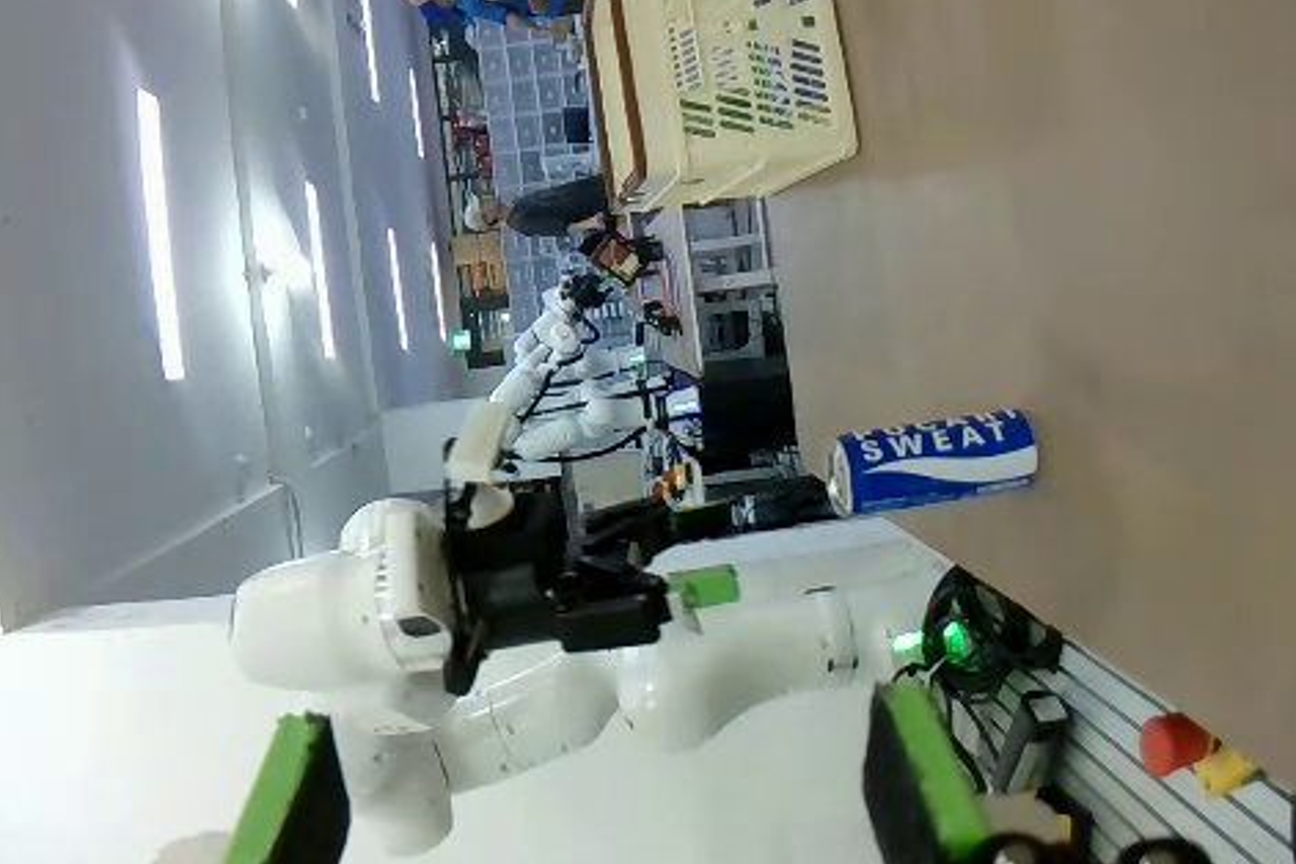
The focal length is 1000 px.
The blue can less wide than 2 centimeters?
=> No
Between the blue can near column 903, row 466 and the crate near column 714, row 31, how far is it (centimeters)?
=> 43.8 centimeters
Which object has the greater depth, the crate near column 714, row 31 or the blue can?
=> The crate
